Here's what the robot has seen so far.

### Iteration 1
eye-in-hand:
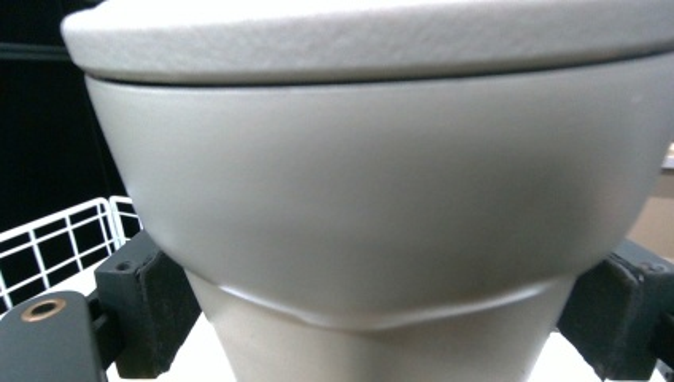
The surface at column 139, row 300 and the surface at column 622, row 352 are 9.4 centimetres apart.
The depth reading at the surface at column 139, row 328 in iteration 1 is 6.9 centimetres.
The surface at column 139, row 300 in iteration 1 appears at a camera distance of 6.7 centimetres.

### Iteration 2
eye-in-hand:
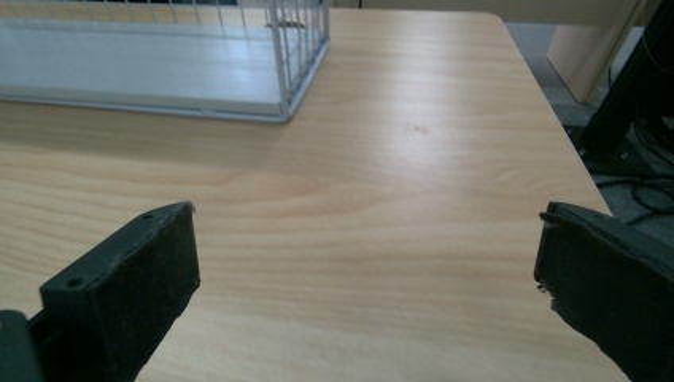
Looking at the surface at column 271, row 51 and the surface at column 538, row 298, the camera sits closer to the surface at column 538, row 298.
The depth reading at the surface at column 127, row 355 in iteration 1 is 7.1 centimetres.
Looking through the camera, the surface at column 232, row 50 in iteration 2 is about 32.6 centimetres away.
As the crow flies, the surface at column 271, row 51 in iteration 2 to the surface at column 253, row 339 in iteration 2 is 26.6 centimetres.
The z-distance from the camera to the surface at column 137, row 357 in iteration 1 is 7.1 centimetres.
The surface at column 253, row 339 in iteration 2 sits 13.6 centimetres from the camera.
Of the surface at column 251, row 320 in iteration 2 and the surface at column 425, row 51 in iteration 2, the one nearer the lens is the surface at column 251, row 320 in iteration 2.
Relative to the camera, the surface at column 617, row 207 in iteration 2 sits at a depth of 95.2 centimetres.
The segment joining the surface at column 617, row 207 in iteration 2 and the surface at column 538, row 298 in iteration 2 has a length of 106.2 centimetres.
